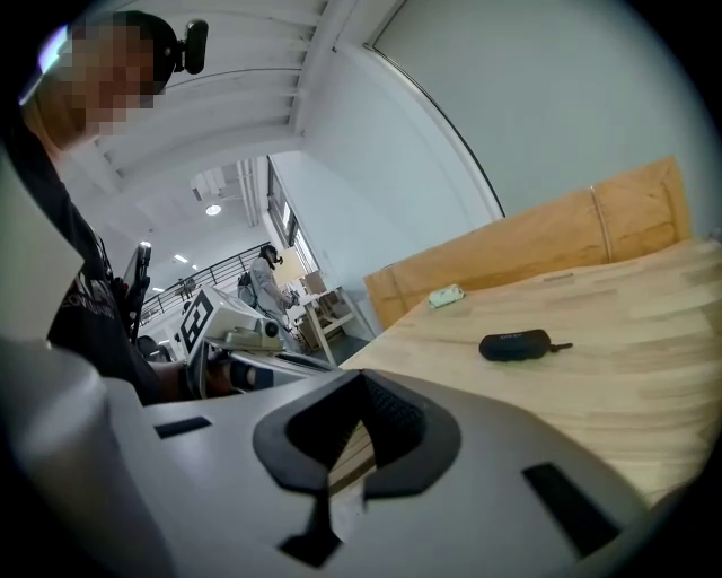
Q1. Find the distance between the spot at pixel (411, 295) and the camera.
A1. About 44.8 inches

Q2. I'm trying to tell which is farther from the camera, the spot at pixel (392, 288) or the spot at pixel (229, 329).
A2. The spot at pixel (392, 288)

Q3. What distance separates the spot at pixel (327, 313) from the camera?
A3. About 93.4 inches

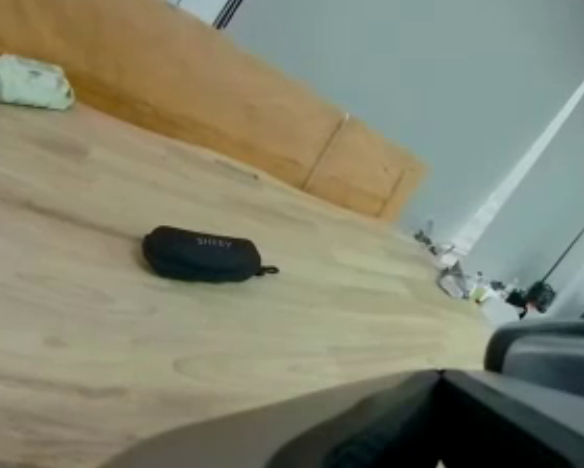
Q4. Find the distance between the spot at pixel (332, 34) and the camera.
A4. About 35.6 inches

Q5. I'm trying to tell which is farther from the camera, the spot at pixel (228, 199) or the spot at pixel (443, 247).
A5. The spot at pixel (443, 247)

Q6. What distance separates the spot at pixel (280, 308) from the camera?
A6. About 18.5 inches

